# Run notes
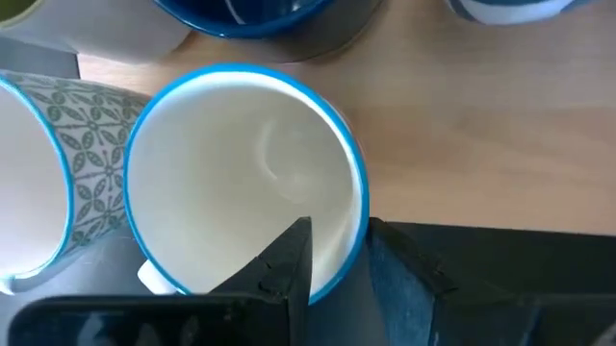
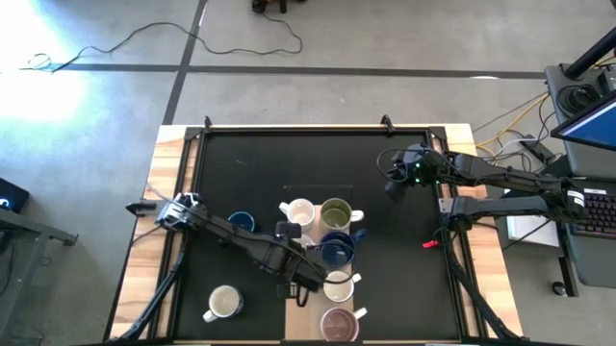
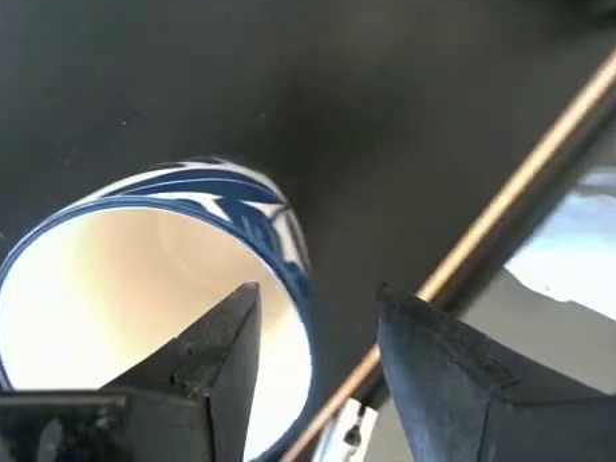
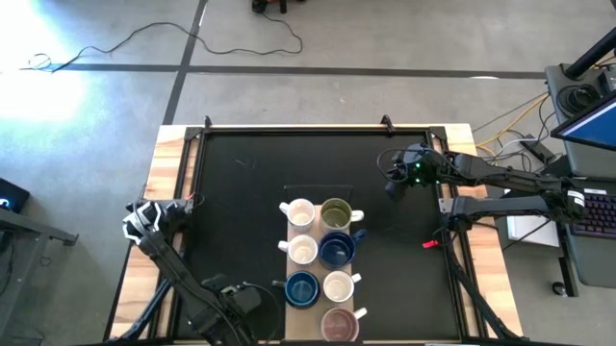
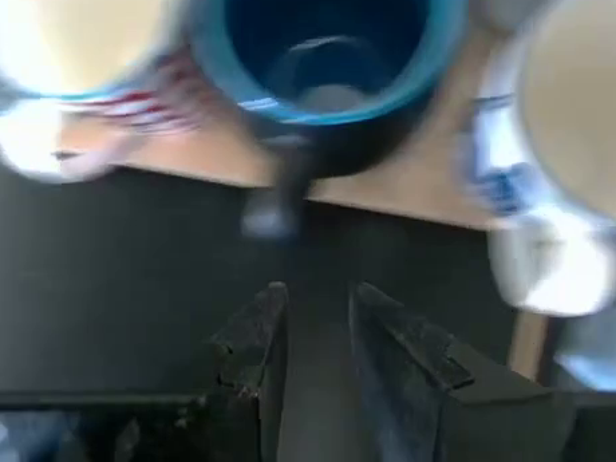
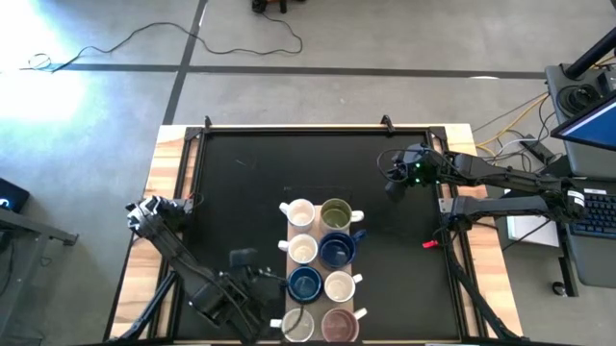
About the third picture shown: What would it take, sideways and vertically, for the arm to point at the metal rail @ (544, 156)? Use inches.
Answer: right by 4.4 / up by 0.7
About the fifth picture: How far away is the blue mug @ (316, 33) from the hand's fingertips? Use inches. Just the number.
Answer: 6.7
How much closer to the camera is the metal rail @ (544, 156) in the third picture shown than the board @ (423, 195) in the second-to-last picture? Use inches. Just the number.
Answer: 1.5
